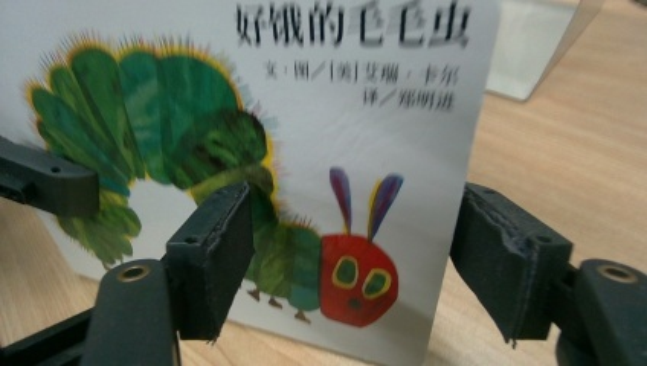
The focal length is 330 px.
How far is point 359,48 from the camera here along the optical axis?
0.07 meters

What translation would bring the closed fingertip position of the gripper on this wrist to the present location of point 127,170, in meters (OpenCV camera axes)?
(-0.081, -0.011, 0.009)

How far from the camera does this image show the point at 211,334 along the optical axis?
2.52 inches

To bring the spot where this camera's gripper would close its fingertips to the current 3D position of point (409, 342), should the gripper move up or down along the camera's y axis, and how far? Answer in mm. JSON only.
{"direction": "down", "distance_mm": 50}

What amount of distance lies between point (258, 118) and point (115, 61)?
0.05 metres

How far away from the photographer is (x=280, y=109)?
0.09 metres

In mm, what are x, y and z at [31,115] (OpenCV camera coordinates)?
(-110, -26, 125)

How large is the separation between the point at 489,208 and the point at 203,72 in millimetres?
82

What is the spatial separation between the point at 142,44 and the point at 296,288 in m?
0.09

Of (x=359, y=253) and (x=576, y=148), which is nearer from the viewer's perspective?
(x=359, y=253)

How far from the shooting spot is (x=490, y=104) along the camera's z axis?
20.8 cm

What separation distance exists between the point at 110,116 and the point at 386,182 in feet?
0.31

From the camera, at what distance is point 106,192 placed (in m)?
0.13

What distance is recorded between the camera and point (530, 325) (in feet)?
0.22

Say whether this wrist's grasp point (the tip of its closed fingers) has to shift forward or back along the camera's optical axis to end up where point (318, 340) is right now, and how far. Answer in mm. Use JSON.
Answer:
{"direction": "forward", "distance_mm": 20}

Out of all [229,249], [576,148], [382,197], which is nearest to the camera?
[229,249]

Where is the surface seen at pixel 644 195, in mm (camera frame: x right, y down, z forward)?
(149, 6, 152)

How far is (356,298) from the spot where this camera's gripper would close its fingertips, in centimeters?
3.3

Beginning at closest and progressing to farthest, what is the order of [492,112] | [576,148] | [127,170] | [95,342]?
[95,342] → [127,170] → [576,148] → [492,112]

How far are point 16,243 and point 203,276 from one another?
0.728 ft

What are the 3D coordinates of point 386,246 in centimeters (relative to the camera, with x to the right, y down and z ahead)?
(1.9, 1.9, 10.0)

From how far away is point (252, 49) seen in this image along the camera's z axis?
3.25 inches

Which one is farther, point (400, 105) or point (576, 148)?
point (576, 148)

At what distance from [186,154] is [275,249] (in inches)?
1.69

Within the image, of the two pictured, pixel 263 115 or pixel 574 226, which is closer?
pixel 263 115

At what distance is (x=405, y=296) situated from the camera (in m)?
0.11

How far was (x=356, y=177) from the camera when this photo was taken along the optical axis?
0.300 feet
